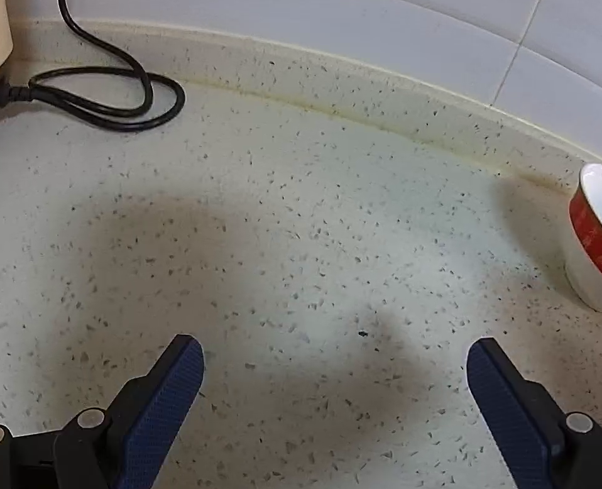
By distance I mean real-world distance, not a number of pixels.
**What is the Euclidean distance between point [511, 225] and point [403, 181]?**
Roughly 7.9 centimetres.

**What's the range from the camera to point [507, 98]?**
Roughly 24.4 centimetres.

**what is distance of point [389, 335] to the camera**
Roughly 16.5 centimetres.

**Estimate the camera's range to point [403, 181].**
Roughly 23.8 centimetres.

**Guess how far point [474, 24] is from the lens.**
Roughly 21.3 centimetres.

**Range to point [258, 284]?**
Roughly 17.3 centimetres.

